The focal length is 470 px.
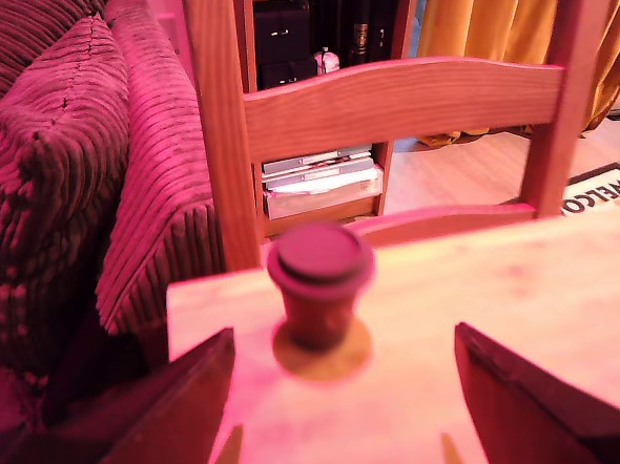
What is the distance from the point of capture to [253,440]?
15.4 cm

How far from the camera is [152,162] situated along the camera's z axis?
0.559 metres

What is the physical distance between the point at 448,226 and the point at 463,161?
1.405 meters

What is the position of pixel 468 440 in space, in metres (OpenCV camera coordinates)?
(0.051, 0.068, 0.153)

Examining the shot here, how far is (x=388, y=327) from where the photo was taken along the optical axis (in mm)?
189

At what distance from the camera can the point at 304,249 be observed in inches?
6.18

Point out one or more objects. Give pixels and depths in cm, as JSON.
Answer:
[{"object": "dark capsule", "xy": [319, 283], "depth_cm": 15.0}, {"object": "ribbed cushion", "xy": [78, 177], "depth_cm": 50.6}]

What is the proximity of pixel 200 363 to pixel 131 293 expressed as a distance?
1.490 ft

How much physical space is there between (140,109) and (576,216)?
22.63 inches

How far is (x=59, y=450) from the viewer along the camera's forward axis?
6.2 centimetres

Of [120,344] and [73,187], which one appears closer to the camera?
[73,187]

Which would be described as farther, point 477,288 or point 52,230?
point 52,230

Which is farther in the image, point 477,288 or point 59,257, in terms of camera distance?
point 59,257

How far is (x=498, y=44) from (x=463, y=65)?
1.381 m

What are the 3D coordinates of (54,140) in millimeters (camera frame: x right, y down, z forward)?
(-249, -90, 473)

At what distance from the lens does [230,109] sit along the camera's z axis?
1.105ft

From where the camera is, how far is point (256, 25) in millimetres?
1026

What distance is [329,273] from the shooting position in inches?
5.86
